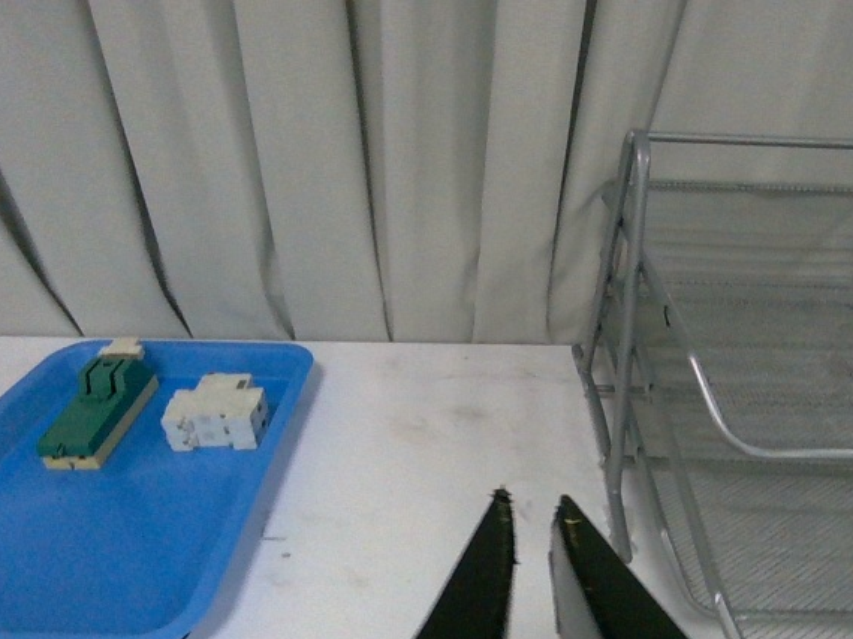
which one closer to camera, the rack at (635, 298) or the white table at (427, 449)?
The rack, by the look of it.
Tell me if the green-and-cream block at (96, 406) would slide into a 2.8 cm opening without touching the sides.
Nope
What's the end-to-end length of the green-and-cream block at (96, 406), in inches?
About 5.0 in, I think.
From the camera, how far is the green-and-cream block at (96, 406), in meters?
I'd estimate 0.513 m.
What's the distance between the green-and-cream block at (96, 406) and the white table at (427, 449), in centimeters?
Close to 28.9 cm.
